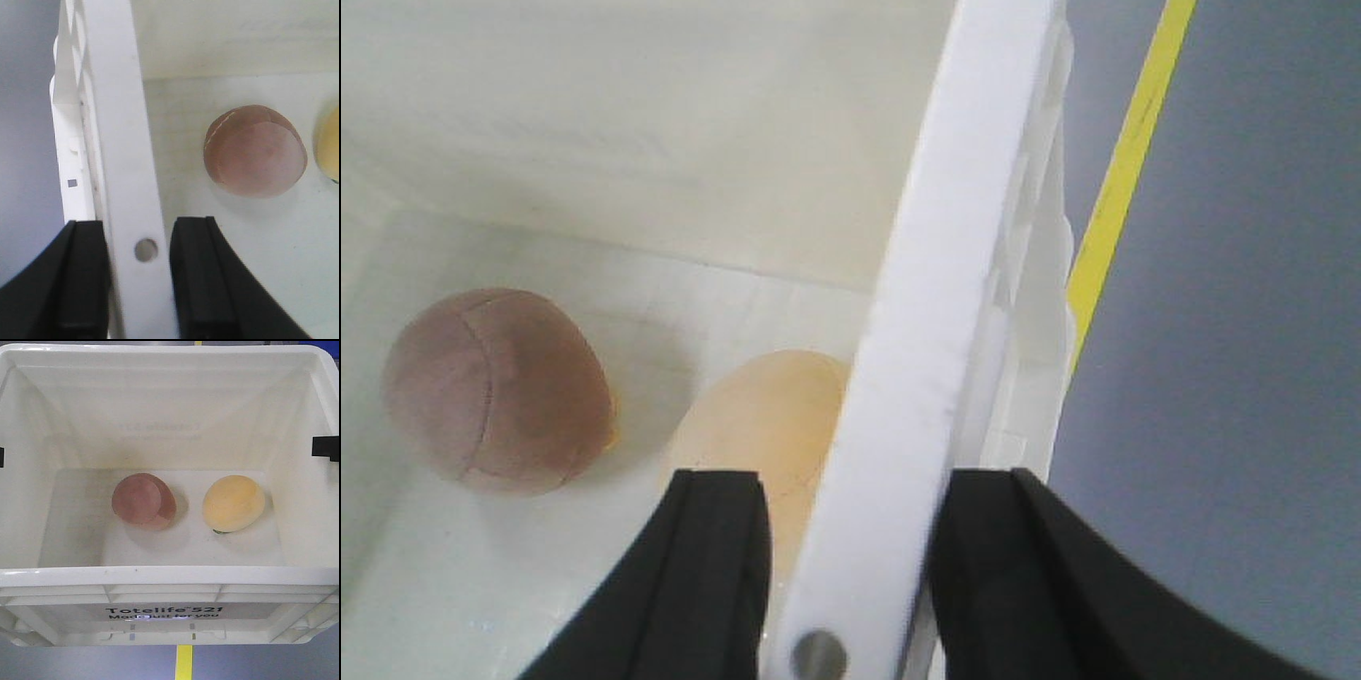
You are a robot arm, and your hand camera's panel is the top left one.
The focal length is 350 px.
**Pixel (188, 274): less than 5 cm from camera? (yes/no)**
no

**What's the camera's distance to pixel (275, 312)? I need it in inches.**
In camera coordinates, pixel (275, 312) has a depth of 3 in.

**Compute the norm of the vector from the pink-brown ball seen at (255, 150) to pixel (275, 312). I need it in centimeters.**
Pixel (275, 312) lies at a distance from the pink-brown ball seen at (255, 150) of about 23 cm.

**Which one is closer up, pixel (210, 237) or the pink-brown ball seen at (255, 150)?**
Of pixel (210, 237) and the pink-brown ball seen at (255, 150), the one in front from the camera's view is pixel (210, 237).

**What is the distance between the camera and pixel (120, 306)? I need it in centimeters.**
From the viewpoint of this photo, pixel (120, 306) is 8 cm away.

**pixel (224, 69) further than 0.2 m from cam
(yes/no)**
yes

